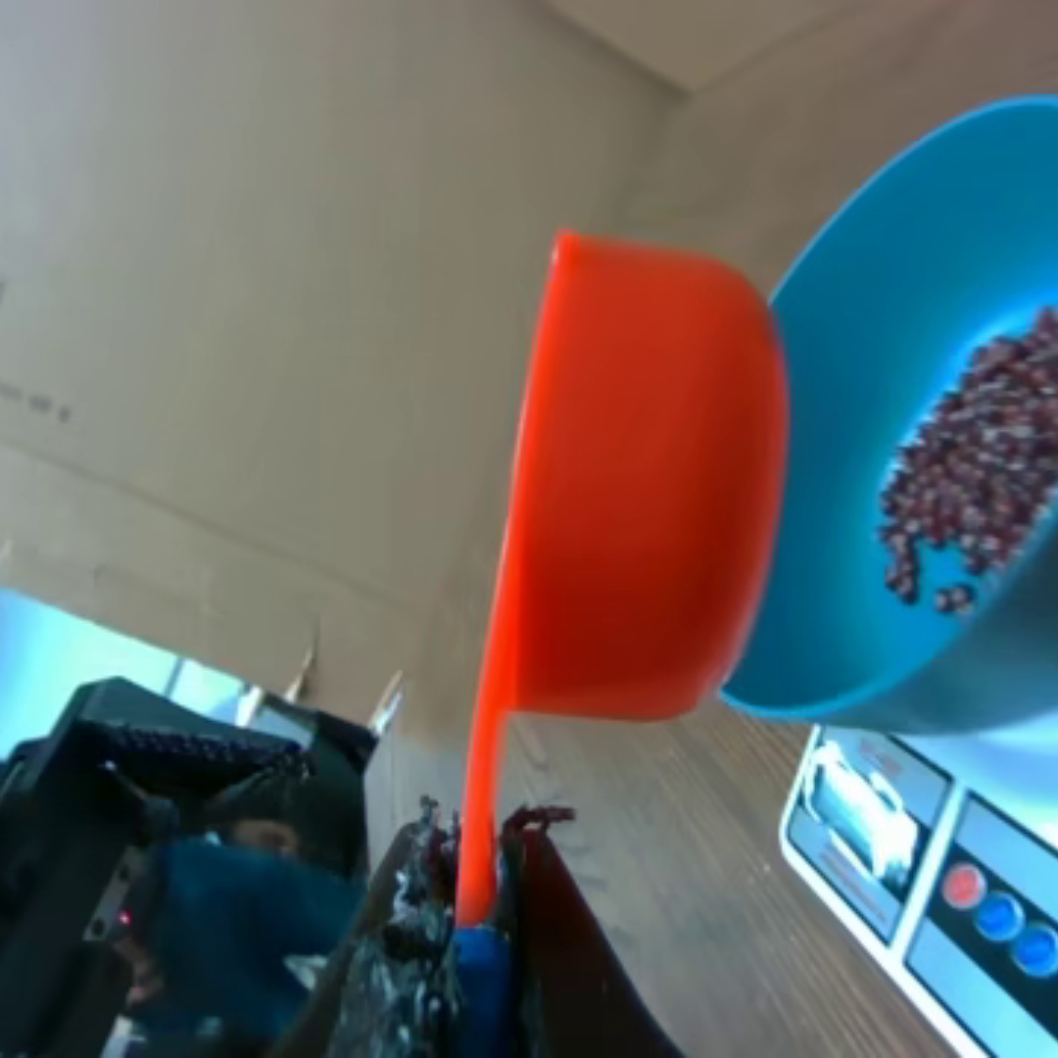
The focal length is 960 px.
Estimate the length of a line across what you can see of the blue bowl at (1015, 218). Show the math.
Physical span ≈ 14.8 cm
Edges: (967, 726), (1043, 98)
Apparent span = √((1043 - 967)² + (726 - 98)²) = 633 px
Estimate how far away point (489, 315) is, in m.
1.010
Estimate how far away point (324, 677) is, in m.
1.086
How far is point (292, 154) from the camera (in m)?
0.933
